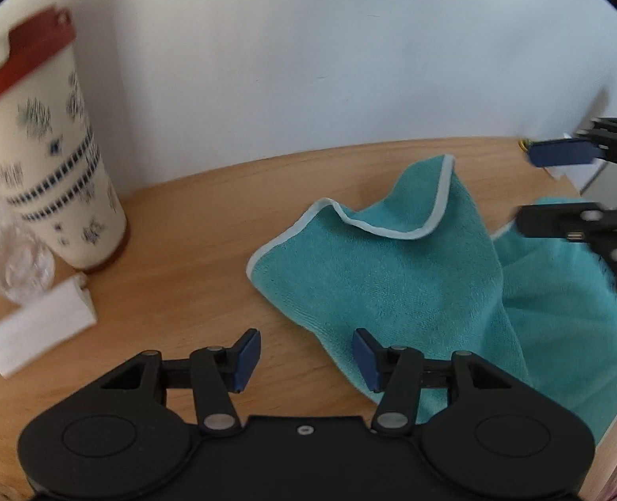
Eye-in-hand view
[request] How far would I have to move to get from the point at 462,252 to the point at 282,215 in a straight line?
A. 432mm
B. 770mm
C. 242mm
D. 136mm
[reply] D
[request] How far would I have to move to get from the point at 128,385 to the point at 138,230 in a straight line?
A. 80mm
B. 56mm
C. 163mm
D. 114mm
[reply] C
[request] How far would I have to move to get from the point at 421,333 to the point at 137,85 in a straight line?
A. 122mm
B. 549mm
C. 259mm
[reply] C
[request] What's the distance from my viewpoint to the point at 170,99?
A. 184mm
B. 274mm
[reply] A
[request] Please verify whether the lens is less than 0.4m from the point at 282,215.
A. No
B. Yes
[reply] B
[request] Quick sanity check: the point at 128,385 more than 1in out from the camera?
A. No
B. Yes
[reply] B
